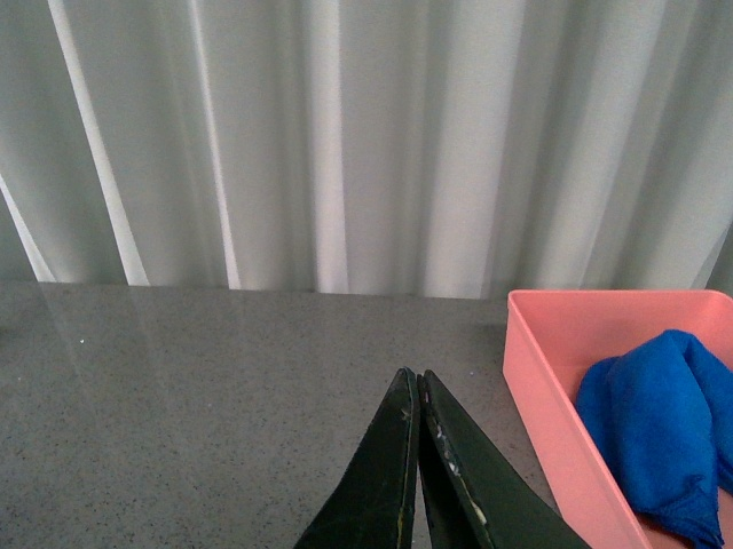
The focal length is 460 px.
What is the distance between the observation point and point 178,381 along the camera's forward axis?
52.5 centimetres

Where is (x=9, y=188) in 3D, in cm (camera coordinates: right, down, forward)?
(-49.8, -12.9, 63.0)

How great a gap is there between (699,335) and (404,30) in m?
0.499

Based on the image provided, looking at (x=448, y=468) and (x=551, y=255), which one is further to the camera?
(x=551, y=255)

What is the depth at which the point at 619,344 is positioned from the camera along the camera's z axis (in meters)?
0.538

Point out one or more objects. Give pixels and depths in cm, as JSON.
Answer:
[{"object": "pink bin", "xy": [550, 395], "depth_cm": 38.6}, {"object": "towel", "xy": [659, 429], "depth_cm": 37.5}]

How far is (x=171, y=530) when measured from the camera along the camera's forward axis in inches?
14.57

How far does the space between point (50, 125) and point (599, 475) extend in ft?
2.472

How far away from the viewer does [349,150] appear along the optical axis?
0.576 metres

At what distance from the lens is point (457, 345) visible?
59.0 centimetres

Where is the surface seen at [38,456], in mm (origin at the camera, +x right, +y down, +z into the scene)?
(-314, 170, 432)

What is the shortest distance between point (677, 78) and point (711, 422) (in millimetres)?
408

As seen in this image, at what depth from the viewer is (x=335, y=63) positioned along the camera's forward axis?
0.521 meters

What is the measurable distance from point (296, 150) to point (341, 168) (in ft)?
0.294

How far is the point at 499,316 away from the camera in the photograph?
650 mm

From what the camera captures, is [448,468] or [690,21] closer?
[448,468]

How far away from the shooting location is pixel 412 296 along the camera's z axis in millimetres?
698

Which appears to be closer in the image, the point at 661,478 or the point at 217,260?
the point at 661,478
